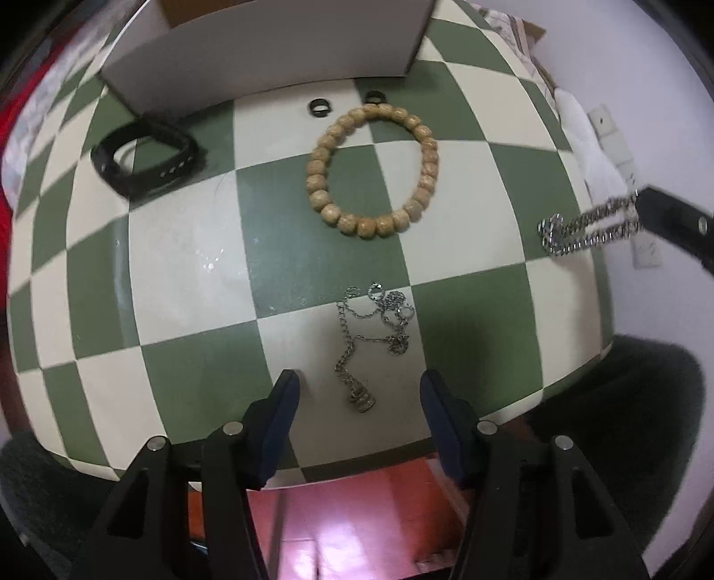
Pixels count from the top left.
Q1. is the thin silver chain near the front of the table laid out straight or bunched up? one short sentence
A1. It's loosely bunched up.

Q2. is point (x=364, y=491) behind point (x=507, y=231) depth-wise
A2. Yes

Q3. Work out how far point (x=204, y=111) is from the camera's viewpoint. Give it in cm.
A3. 12.2 cm

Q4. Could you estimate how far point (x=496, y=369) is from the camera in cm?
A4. 14.0 cm

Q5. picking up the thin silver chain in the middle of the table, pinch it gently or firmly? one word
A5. gently

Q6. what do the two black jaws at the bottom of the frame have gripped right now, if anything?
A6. nothing

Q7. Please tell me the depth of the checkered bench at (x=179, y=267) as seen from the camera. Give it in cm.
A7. 12.3 cm

